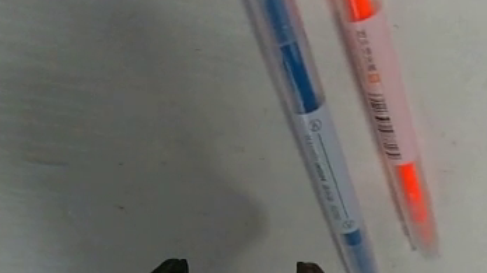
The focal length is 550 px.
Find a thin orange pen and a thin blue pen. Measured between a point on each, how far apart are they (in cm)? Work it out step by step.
Thin orange pen: pixel (363, 24), depth ≈ 13.1 cm
Thin blue pen: pixel (298, 94), depth ≈ 14.0 cm
Difference in the image plane ≈ 2.1 cm
Depth difference = 14.0 - 13.1 = 0.9 cm
Straight-line distance = √(difference in the image plane² + depth difference²) = √(2.1² + 0.9²) = 2.3 cm
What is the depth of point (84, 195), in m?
0.148
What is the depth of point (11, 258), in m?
0.157
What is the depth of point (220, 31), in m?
0.127
